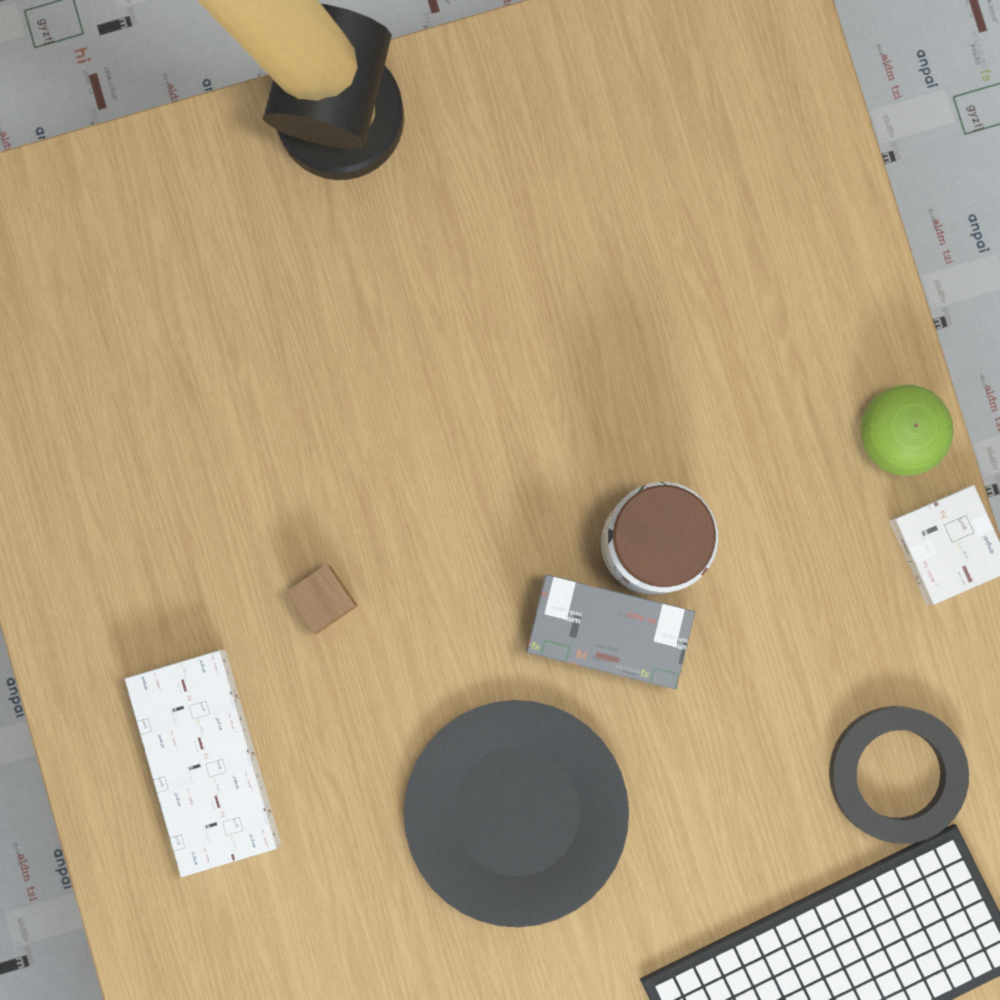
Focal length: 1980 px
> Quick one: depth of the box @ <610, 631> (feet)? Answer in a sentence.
I'd say 5.4 feet.
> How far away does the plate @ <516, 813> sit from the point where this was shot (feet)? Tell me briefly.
Maybe 5.6 feet.
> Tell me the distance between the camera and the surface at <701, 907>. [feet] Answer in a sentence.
The surface at <701, 907> sits about 5.6 feet away.
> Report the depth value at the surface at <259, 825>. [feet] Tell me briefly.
Estimated at 5.5 feet.
